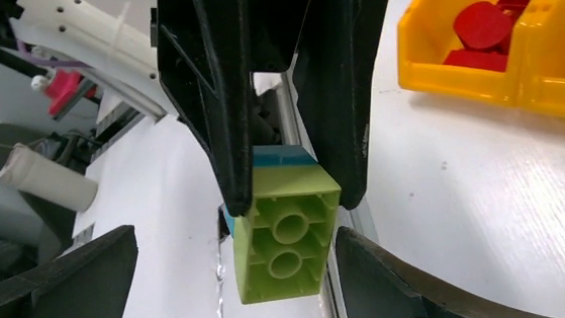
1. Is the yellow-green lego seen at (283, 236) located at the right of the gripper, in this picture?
yes
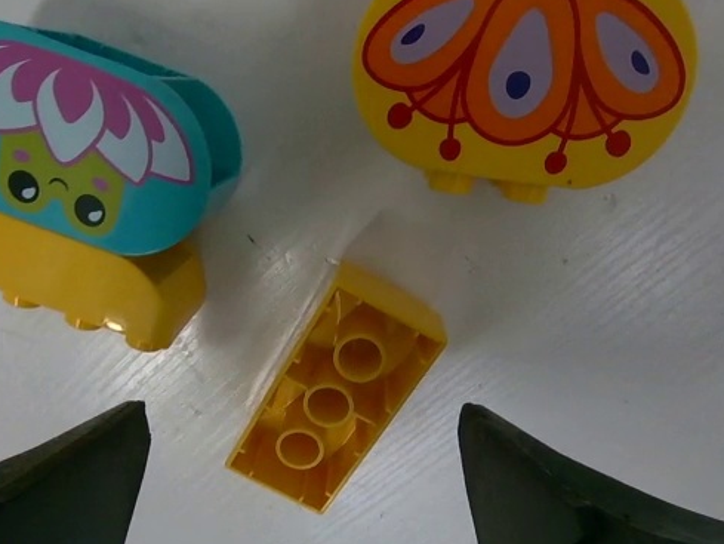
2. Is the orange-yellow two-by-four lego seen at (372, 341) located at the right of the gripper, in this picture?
yes
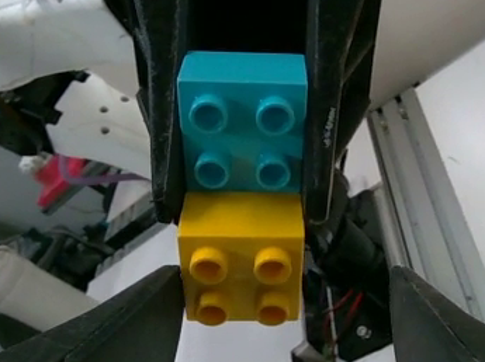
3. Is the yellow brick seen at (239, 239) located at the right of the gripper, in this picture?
no
